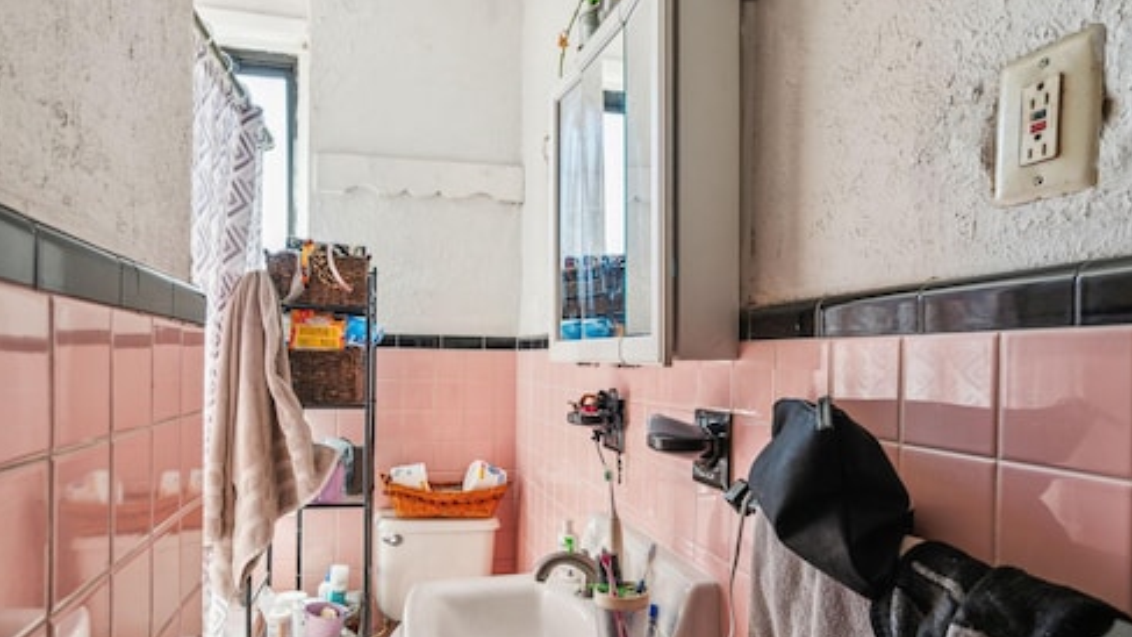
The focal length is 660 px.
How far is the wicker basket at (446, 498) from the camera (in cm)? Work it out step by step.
Endpoints: (382, 490), (505, 496)
Real size ≈ 39.7 cm
Apparent size = √((505 − 382)² + (496 − 490)²) = 123 px
Depth = focal length × real size ÷ apparent size = 660 × 39.7 ÷ 123 = 213.0 cm
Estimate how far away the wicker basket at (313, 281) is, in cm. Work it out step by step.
Endpoints: (266, 269), (368, 280)
Real size ≈ 30.0 cm
Apparent size = √((368 − 266)² + (280 − 269)²) = 103 px
Depth = focal length × real size ÷ apparent size = 660 × 30.0 ÷ 103 = 192.2 cm
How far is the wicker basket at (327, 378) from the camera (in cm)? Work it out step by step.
Endpoints: (291, 378), (367, 378)
Real size ≈ 22.6 cm
Apparent size = 367 − 291 = 76 px
Depth = focal length × real size ÷ apparent size = 660 × 22.6 ÷ 76 = 196.3 cm
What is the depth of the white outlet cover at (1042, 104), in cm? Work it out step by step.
Endpoints: (1101, 24), (997, 203)
Real size ≈ 17.4 cm
Apparent size = √((1101 − 997)² + (203 − 24)²) = 207 px
Depth = focal length × real size ÷ apparent size = 660 × 17.4 ÷ 207 = 55.5 cm
